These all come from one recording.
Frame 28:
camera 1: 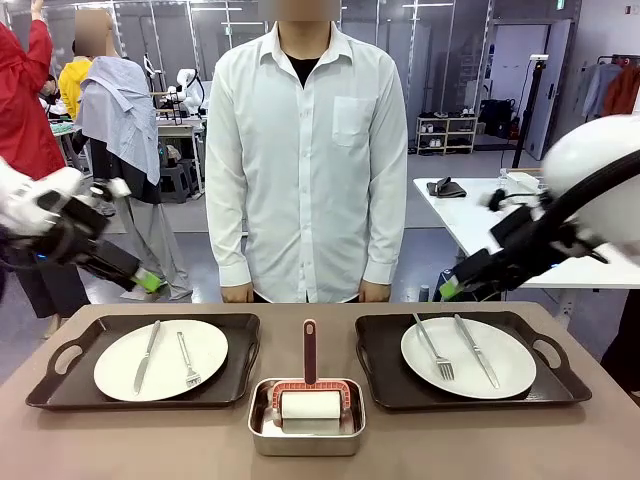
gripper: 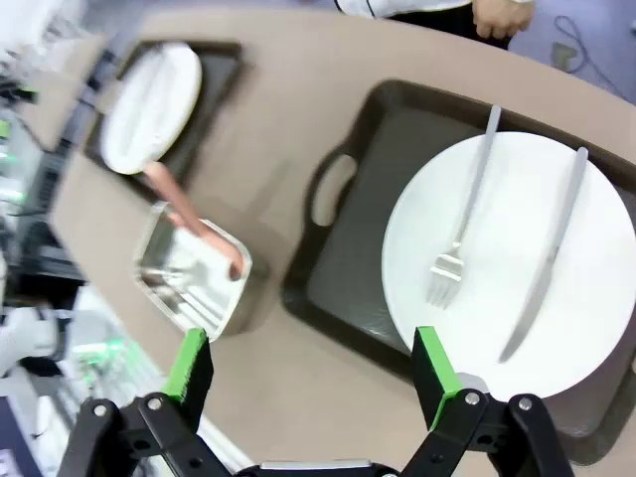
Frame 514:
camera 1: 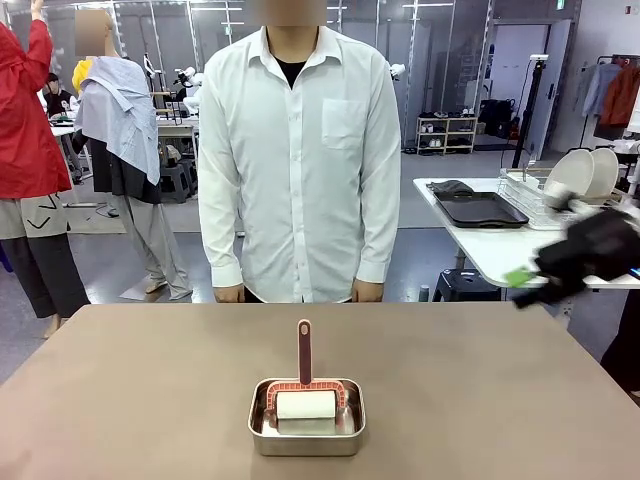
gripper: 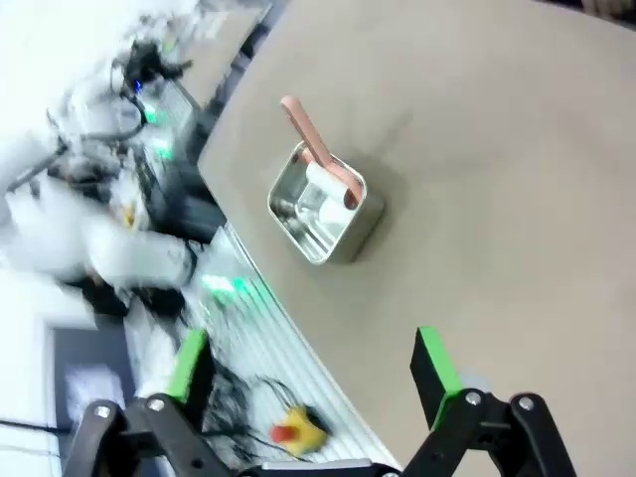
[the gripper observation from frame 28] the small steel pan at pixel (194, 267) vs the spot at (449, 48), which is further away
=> small steel pan at pixel (194, 267)
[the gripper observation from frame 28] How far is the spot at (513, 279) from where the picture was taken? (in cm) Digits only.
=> 30.3
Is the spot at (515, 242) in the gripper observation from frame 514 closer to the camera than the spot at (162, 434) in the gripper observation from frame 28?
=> nope
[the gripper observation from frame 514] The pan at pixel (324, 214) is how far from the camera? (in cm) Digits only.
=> 55.6
